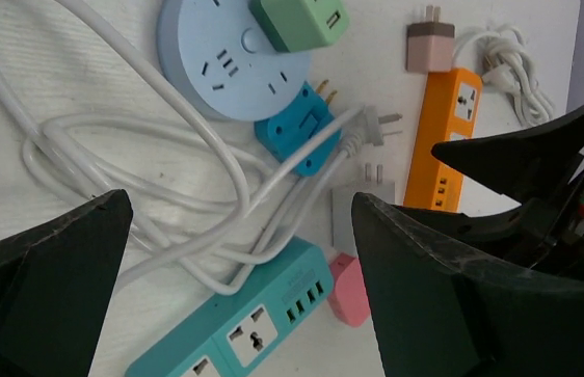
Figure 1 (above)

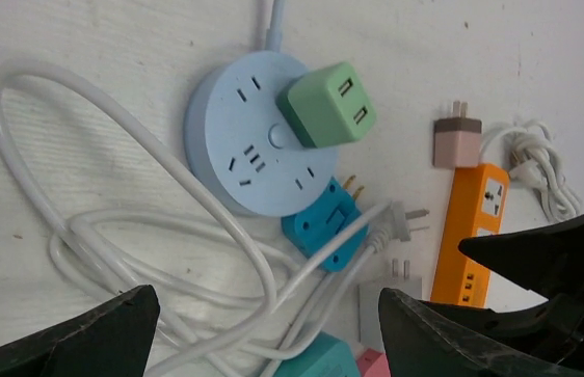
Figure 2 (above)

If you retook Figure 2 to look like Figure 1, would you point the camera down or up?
down
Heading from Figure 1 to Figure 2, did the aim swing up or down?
up
